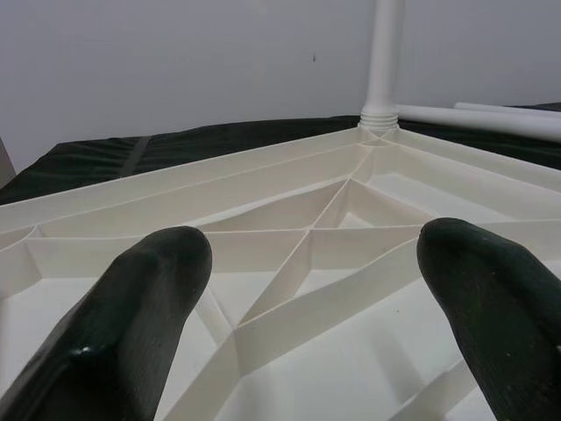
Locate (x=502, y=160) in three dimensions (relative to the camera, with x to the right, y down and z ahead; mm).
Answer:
(216, -49, 351)

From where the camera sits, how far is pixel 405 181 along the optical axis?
0.394 meters

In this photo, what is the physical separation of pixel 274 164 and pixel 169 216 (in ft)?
0.406

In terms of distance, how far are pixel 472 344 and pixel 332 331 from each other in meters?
0.121

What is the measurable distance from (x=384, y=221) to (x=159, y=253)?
23.9 cm

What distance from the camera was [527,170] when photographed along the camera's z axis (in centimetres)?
33.5

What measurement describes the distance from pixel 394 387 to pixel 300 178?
244mm

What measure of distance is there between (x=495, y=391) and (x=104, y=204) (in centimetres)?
30.7

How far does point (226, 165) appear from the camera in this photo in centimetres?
37.2

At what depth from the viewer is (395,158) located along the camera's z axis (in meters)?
0.425

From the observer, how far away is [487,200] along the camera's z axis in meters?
0.333

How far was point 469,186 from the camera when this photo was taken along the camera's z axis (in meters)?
0.354

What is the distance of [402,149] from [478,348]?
1.237ft

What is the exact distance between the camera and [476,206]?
0.333 metres

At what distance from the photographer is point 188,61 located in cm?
55.5

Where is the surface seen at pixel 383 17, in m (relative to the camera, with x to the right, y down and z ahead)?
(0.113, -0.221, 0.408)

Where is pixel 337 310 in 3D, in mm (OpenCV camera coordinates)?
(29, 57, 198)

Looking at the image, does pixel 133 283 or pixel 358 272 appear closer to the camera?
pixel 133 283

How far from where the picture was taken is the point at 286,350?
179 mm

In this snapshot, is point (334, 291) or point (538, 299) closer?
point (538, 299)

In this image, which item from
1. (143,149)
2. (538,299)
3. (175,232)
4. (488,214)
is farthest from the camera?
(143,149)

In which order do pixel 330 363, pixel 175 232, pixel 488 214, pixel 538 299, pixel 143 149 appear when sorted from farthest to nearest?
pixel 143 149
pixel 488 214
pixel 330 363
pixel 175 232
pixel 538 299

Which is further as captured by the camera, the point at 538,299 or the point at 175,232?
the point at 175,232
